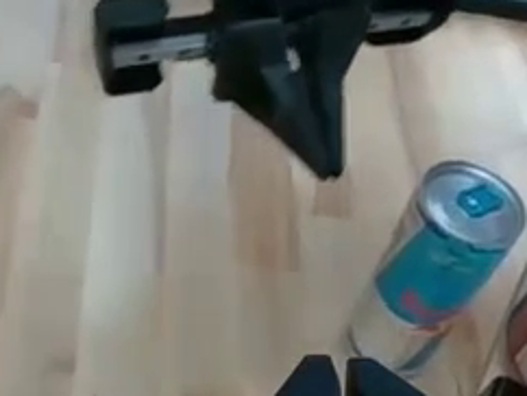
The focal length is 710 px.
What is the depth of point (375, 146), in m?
0.543
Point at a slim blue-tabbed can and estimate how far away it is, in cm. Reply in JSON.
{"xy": [458, 231], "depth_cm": 31.8}
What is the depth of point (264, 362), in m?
0.409
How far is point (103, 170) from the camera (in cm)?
46.9
